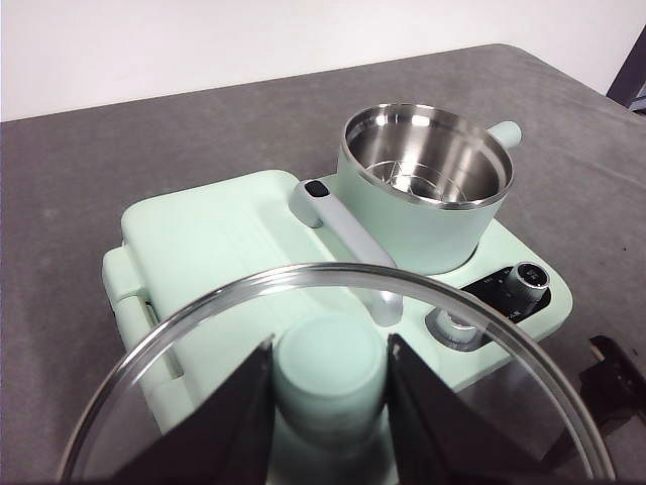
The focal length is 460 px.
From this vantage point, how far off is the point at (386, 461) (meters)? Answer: It's 0.118 meters away.
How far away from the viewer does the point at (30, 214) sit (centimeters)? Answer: About 48.1 centimeters.
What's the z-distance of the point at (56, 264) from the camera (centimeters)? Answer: 44.1 centimeters, roughly.
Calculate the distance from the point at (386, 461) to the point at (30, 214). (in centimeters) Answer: Roughly 49.6 centimeters in a straight line.
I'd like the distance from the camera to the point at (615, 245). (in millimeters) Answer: That's 581 millimeters.
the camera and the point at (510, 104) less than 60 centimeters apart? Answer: no
